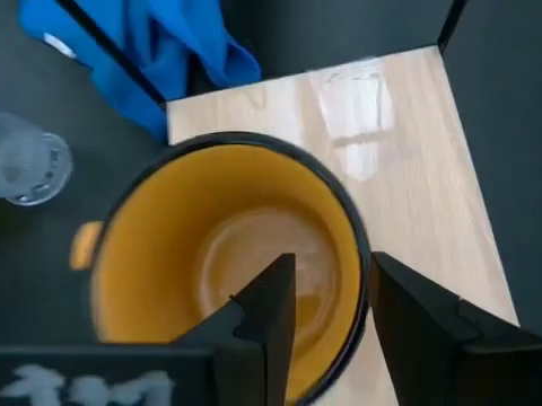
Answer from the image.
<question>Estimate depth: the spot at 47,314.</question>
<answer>0.301 metres</answer>
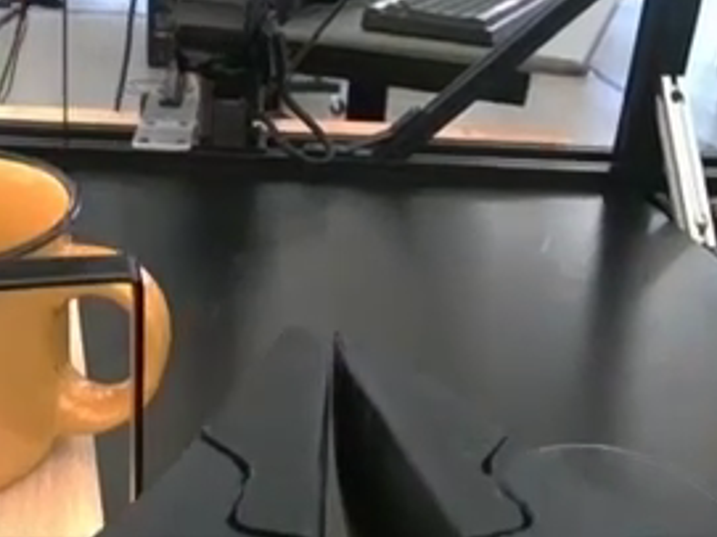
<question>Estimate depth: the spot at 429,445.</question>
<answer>0.075 metres</answer>
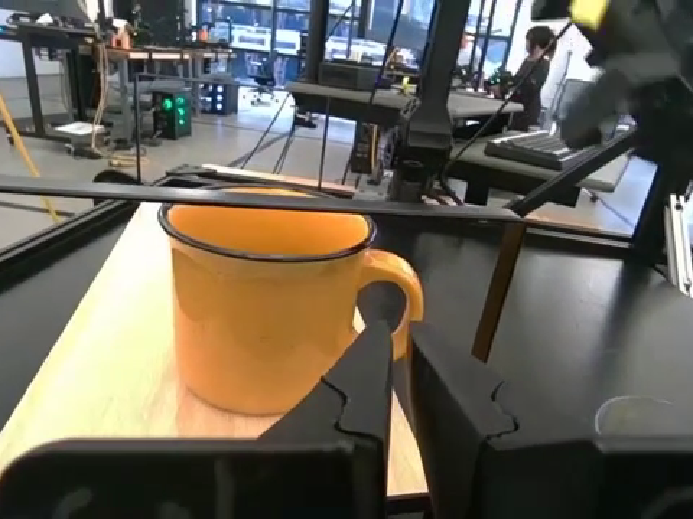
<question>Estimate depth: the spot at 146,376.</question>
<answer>0.259 metres</answer>
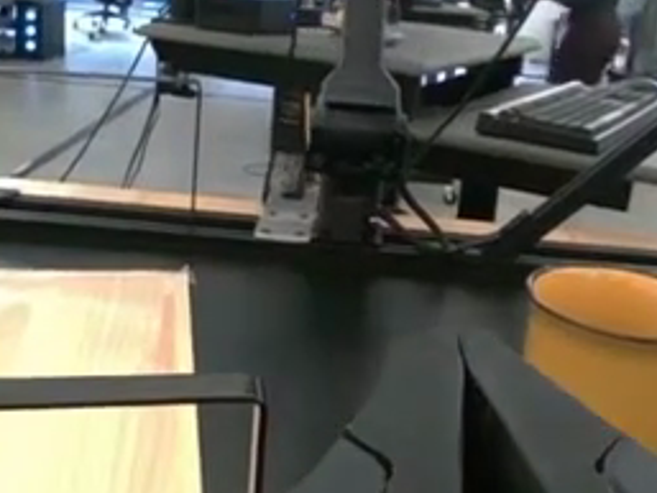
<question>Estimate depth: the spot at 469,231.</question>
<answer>0.801 metres</answer>
